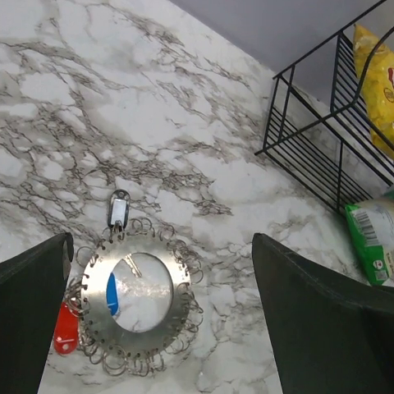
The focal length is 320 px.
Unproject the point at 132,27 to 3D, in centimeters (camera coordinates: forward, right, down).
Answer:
(45.6, -9.3, -24.3)

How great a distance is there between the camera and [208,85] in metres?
0.520

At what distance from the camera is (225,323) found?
41.5 centimetres

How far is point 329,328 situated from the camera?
0.079 m

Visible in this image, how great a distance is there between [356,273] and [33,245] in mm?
578

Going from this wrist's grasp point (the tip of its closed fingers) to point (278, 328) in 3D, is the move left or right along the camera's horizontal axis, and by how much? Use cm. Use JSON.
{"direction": "right", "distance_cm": 4.6}

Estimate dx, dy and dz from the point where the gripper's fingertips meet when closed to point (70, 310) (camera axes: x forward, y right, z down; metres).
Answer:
(0.155, -0.107, 0.090)

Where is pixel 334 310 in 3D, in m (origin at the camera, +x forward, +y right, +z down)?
(0.077, 0.032, 0.027)

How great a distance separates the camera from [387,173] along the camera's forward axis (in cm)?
82.0

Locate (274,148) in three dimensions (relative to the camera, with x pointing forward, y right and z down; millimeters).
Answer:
(564, 132, -84)

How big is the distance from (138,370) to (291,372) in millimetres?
276

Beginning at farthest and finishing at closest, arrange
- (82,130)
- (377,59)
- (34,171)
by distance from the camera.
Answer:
(377,59) → (82,130) → (34,171)

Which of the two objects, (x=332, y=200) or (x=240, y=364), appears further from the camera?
(x=332, y=200)

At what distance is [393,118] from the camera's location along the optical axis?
0.463 meters

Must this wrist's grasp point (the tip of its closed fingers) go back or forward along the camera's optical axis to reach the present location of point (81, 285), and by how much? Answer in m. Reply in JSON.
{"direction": "forward", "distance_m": 0.166}

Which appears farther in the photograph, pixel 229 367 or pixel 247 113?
pixel 247 113

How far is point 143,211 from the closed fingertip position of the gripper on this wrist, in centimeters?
24.4

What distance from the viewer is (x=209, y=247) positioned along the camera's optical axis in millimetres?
433

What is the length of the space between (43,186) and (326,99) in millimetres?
629

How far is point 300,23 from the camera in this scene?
1.836 feet

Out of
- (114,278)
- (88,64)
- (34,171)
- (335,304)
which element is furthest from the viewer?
(88,64)

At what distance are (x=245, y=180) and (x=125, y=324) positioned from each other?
0.920ft

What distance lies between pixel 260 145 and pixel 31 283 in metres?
0.497

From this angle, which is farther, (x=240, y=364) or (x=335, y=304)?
(x=240, y=364)

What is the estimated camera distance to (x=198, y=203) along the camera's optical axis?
0.442 m

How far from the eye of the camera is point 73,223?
0.332 m

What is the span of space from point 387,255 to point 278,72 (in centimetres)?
40.0
